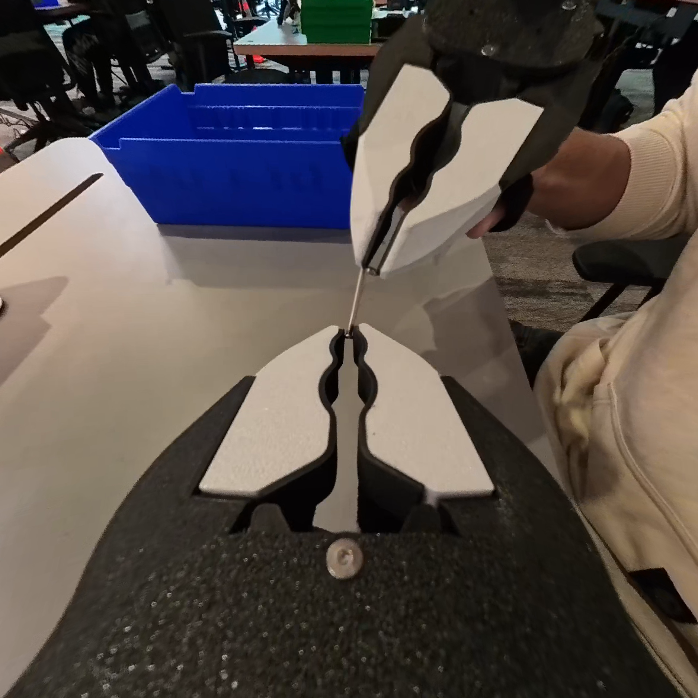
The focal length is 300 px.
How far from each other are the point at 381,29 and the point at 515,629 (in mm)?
1870

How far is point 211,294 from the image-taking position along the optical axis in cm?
31.8

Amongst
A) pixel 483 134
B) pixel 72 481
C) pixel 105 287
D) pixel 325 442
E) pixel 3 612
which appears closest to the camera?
pixel 325 442

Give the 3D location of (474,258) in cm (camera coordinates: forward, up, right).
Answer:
(35.0, 10.6, 14.5)

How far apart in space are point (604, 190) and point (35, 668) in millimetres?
414

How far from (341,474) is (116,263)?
0.356 meters

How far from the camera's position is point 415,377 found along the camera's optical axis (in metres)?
0.094

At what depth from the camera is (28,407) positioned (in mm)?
241

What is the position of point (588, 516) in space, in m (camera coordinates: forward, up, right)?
(0.299, -0.167, 0.238)

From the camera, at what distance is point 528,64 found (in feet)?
0.406

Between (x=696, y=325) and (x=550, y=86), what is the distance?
0.247 m

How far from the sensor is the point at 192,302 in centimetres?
31.2

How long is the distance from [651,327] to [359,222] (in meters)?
0.331

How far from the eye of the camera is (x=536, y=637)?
0.134ft

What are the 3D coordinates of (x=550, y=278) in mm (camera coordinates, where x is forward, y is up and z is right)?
(1425, 336, 955)

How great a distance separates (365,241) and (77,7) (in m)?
3.841

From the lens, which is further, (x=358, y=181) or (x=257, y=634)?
(x=358, y=181)

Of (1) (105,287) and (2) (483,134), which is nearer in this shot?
(2) (483,134)

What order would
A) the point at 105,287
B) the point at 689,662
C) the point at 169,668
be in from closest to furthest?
the point at 169,668
the point at 689,662
the point at 105,287

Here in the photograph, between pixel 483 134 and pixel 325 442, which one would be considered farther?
pixel 483 134

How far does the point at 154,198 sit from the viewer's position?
1.202 feet

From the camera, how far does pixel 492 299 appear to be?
1.015 ft

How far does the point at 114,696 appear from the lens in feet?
0.120
